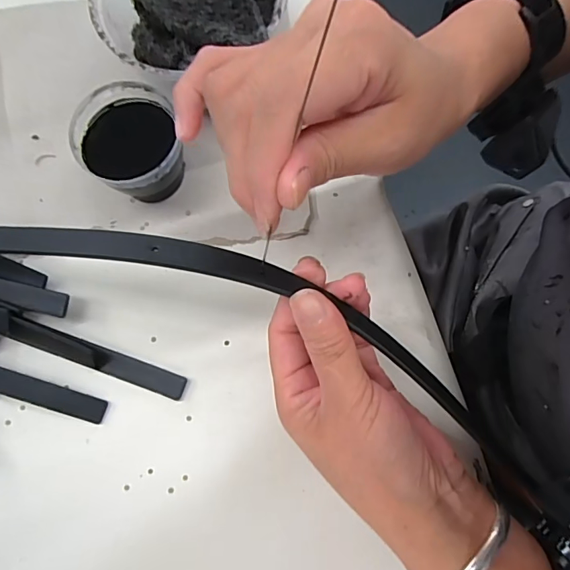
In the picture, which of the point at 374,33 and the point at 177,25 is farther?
the point at 177,25

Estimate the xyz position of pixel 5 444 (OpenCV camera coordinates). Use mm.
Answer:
(-173, 100, 276)

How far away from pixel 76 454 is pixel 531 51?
0.351 metres

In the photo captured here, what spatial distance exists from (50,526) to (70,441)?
0.165ft

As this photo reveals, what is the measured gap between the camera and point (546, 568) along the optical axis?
7.29 inches

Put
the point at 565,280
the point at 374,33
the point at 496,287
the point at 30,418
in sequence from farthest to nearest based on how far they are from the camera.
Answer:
the point at 496,287 > the point at 30,418 > the point at 565,280 > the point at 374,33

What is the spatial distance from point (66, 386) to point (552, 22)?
347 millimetres

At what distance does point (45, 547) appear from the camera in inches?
10.22

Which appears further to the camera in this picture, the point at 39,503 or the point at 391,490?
the point at 39,503

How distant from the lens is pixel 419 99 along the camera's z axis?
17.6 cm

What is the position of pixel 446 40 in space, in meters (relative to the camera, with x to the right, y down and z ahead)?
(0.076, -0.114, 0.221)

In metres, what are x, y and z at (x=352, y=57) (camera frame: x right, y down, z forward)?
(0.022, -0.073, 0.153)

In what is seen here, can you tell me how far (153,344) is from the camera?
28.8cm

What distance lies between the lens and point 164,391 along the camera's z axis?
27.8cm

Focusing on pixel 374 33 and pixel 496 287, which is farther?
pixel 496 287

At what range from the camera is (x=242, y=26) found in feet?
0.948

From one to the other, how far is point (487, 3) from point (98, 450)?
0.335 metres

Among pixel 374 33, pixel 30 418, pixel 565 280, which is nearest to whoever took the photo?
pixel 374 33

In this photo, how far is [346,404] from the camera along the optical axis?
183 millimetres

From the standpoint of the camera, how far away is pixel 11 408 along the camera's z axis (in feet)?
0.919

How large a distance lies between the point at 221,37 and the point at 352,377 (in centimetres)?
20.8

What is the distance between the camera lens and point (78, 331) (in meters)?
0.292

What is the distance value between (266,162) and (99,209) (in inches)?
7.83
